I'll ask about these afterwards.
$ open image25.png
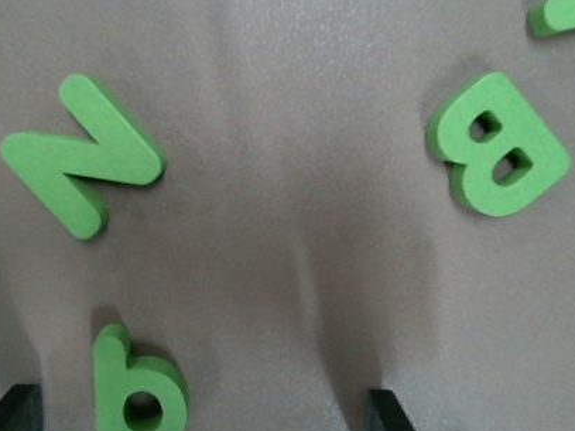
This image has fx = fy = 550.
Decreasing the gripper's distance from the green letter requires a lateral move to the right.
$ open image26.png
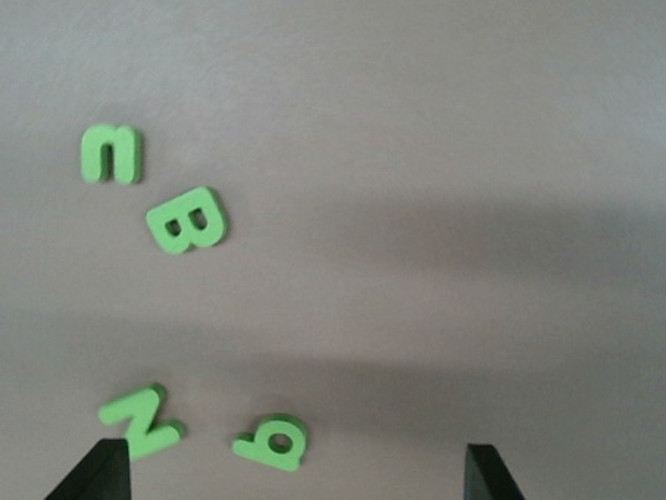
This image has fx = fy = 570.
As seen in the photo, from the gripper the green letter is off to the left.
